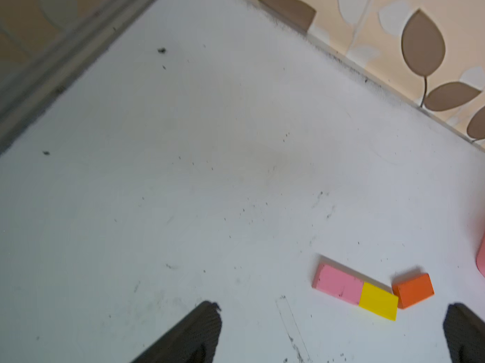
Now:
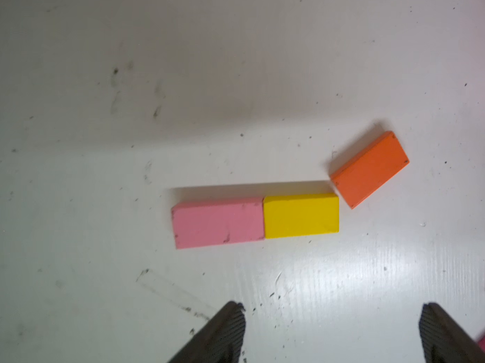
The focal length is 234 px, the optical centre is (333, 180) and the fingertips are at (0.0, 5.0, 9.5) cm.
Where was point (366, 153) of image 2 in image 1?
[414, 279]
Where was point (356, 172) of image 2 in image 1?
[408, 287]
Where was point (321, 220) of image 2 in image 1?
[387, 308]
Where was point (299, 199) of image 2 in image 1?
[380, 289]
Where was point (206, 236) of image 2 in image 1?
[332, 287]
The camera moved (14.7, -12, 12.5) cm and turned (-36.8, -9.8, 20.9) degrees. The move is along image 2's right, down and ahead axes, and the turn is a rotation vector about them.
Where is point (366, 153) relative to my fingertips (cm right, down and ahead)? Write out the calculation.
In image 1: (414, 279)
Lens distortion: small
Without the rotation = (414, 279) rotated by (36.8, 9.8, -20.9) degrees = (465, 81)
Shift in x = 465 - 366 = 99 px
Pixels from centre = 465 - 333 = 132 px
Depth = (focal length × move right - pixels from centre × move ahead) / shift = (234 × 14.7 - 132 × 12.5) / 99 = (3439.8 - 1650) / 99 = 1789.8 / 99 = 18.1 cm
Right of the camera = (x - centre x) × depth / focal length = (366 - 333) × 18.1 / 234 = 2.6 cm
Down from the camera = (y - centre y) × depth / focal length = (153 - 180) × 18.1 / 234 = -2.1 cm
Offset = (right, down, depth) - fingertips = (2.6, -2.1, 18.1) - (0.0, 5.0, 9.5) = (2.6, -7.1, 8.6) cm
Between the fingers? no
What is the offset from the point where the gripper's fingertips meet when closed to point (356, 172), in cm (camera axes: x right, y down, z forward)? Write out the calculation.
In image 1: (408, 287)
Lens distortion: small
Without the rotation = (408, 287) rotated by (36.8, 9.8, -20.9) degrees = (459, 91)
Shift in x = 459 - 356 = 103 px
Pixels from centre = 459 - 333 = 126 px
Depth = (focal length × move right - pixels from centre × move ahead) / shift = (234 × 14.7 - 126 × 12.5) / 103 = (3439.8 - 1575) / 103 = 1864.8 / 103 = 18.1 cm
Right of the camera = (x - centre x) × depth / focal length = (356 - 333) × 18.1 / 234 = 1.8 cm
Down from the camera = (y - centre y) × depth / focal length = (172 - 180) × 18.1 / 234 = -0.6 cm
Offset = (right, down, depth) - fingertips = (1.8, -0.6, 18.1) - (0.0, 5.0, 9.5) = (1.8, -5.6, 8.6) cm
Between the fingers? no
